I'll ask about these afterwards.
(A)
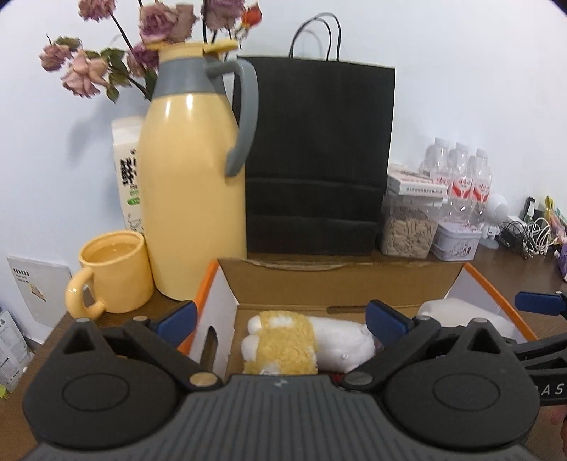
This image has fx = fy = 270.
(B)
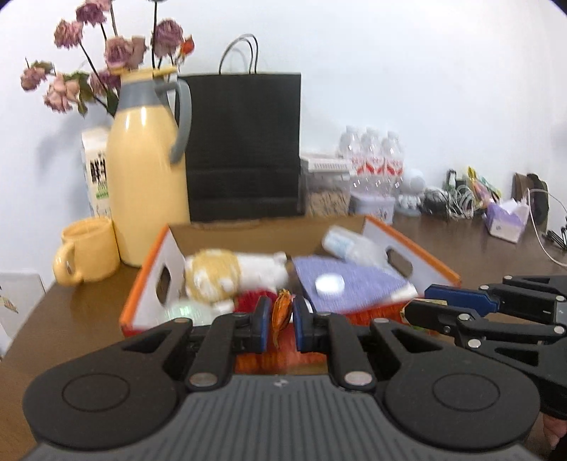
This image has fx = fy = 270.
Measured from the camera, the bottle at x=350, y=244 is 35.5 centimetres away.
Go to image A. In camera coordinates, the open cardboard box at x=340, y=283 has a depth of 30.5 centimetres.
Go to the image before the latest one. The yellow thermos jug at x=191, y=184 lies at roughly 26.6 centimetres from the camera.
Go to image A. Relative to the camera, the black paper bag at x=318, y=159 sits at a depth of 40.1 centimetres.
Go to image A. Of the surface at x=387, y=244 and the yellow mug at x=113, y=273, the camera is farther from the surface at x=387, y=244.
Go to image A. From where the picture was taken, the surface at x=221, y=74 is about 23.6 centimetres away.
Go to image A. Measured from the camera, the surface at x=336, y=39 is 40.2 centimetres away.
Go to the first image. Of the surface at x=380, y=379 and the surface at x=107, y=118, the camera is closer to the surface at x=380, y=379.
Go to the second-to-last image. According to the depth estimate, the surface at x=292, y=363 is 16.7 centimetres from the camera.
